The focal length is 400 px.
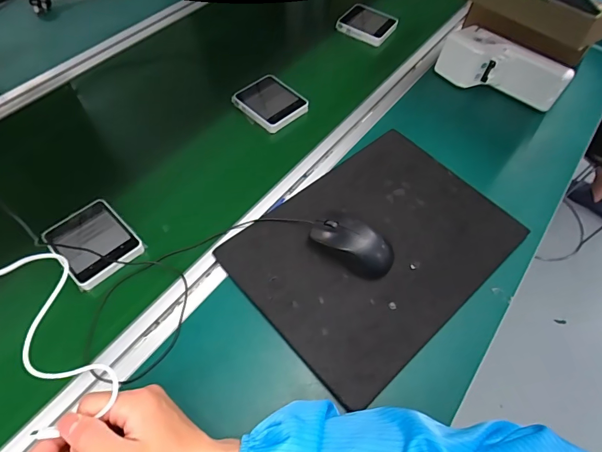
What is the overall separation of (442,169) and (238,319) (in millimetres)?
371

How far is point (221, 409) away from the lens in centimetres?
41.6

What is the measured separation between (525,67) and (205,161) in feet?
1.827

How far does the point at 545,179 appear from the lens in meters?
0.584

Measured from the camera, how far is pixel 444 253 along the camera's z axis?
0.527 meters

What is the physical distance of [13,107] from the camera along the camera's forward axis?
60.8 centimetres

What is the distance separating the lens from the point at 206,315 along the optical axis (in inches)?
18.07

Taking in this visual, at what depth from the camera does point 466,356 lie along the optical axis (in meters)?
0.462

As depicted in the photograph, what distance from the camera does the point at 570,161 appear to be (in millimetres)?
636

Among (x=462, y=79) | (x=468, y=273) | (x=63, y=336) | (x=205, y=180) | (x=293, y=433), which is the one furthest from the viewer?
(x=462, y=79)

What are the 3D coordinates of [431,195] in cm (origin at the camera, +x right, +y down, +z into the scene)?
(18.6, -4.3, 56.8)

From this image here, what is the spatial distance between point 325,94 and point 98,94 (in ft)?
1.266

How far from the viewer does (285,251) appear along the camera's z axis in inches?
19.44

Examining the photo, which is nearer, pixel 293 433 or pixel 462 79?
pixel 293 433

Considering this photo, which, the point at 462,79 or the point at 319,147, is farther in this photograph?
the point at 462,79

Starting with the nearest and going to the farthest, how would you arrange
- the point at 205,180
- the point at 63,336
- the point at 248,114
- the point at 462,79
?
1. the point at 63,336
2. the point at 205,180
3. the point at 248,114
4. the point at 462,79

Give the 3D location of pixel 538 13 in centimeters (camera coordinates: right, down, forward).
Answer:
(34.8, -31.2, 58.5)

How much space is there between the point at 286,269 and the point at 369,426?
0.639 feet

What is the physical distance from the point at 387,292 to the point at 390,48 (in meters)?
0.533

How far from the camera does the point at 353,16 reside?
0.817 m

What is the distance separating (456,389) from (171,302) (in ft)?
1.115

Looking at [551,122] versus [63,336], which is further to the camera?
[551,122]

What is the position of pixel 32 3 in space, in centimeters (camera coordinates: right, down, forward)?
(-51.1, -42.2, 75.7)
